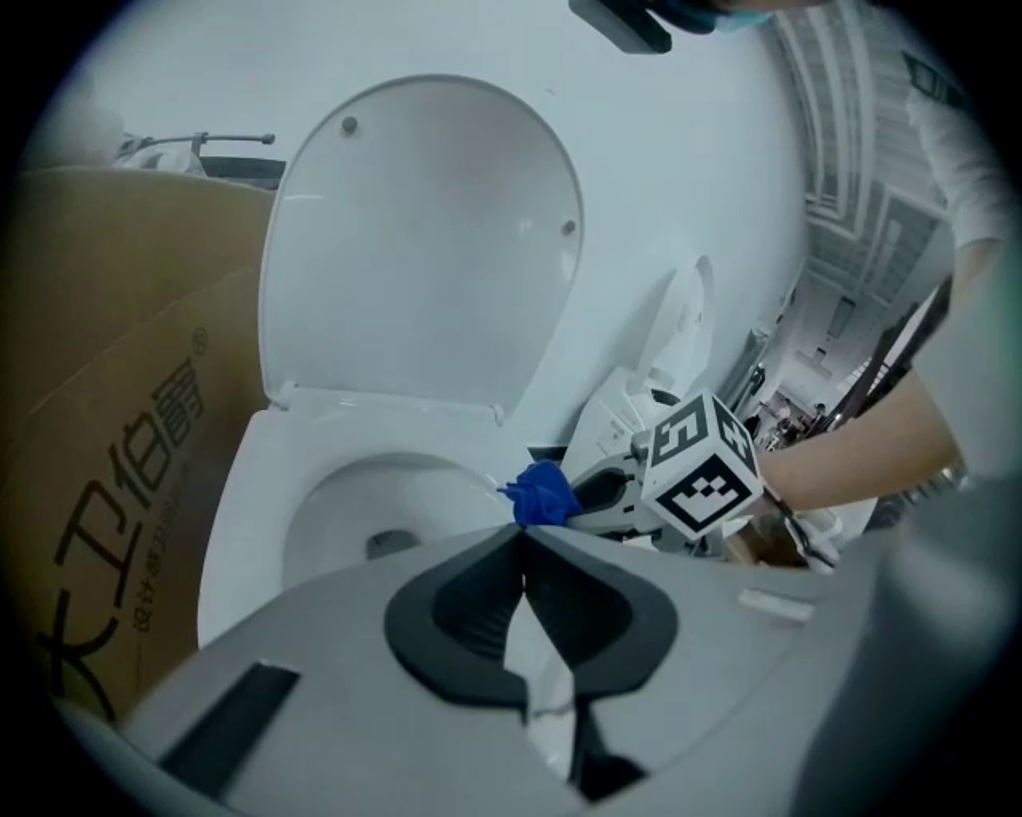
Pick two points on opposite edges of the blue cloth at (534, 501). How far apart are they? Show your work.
Actual size ≈ 6.9 cm
Edges: (512, 513), (569, 483)
Size in pixels = √((569 - 512)² + (513 - 483)²) = 64 px
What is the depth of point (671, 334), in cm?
63.6
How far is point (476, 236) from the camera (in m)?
0.242
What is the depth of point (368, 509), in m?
0.325
